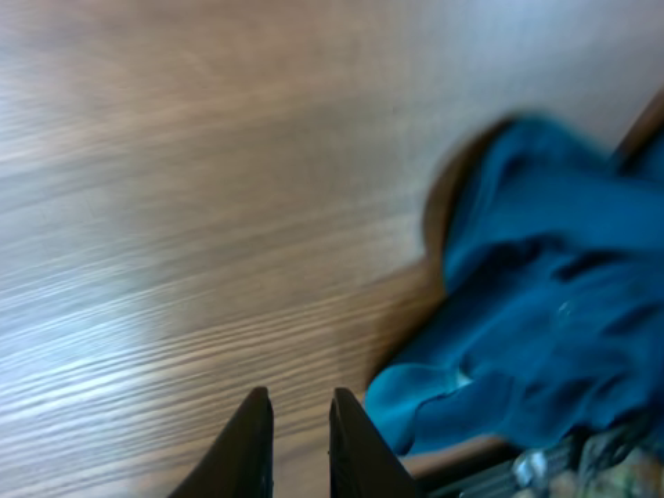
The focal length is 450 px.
| estimated depth of pixel column 389, row 309 | 12.5 inches |
| pixel column 257, row 277 observed depth | 10.7 inches |
| camera-to-pixel column 260, row 162 distance | 9.5 inches |
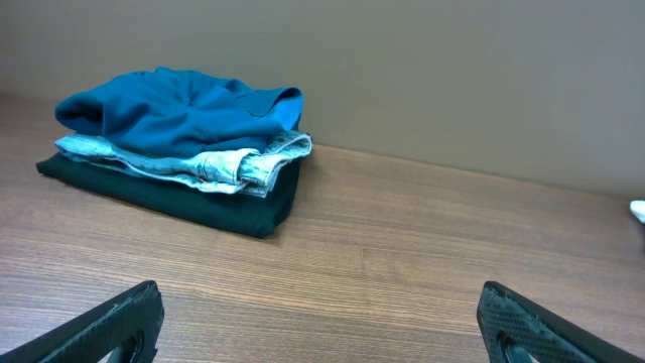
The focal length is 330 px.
| estimated depth of pixel column 247, row 132 | 15.0 inches |
| pixel column 343, row 68 observed depth | 21.8 inches |
| camera-to-pixel column 58, row 89 distance | 23.1 inches |
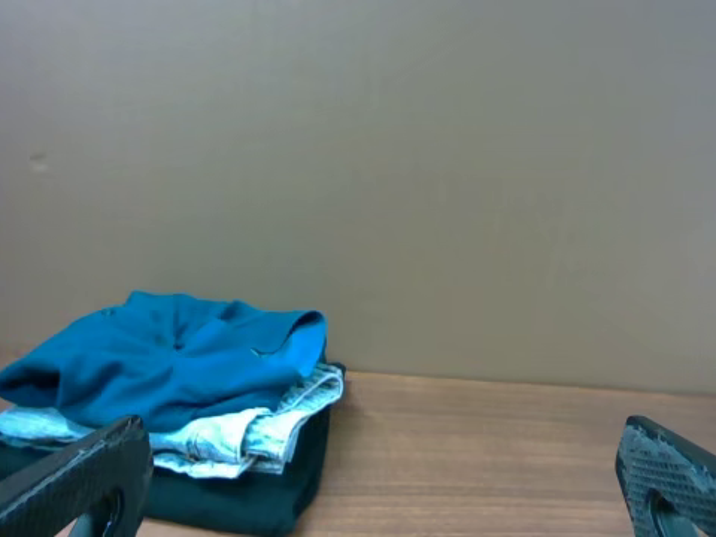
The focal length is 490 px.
| estimated depth of pixel column 495, row 245 | 24.3 inches |
| pixel column 58, row 276 observed depth | 25.2 inches |
| camera-to-pixel column 604, row 115 distance | 22.1 inches |
